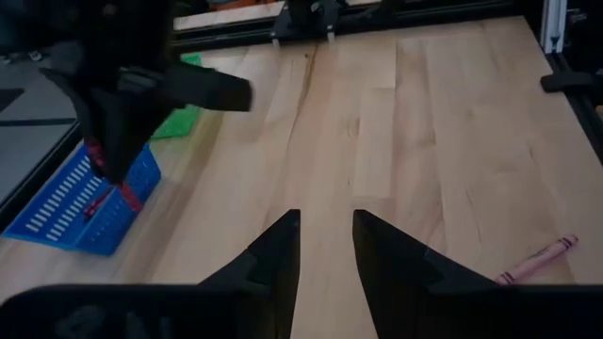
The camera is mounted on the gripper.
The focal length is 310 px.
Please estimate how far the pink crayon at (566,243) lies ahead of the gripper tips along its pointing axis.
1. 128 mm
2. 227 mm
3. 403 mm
1
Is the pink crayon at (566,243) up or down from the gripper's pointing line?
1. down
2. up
1
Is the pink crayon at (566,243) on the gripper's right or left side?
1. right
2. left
1
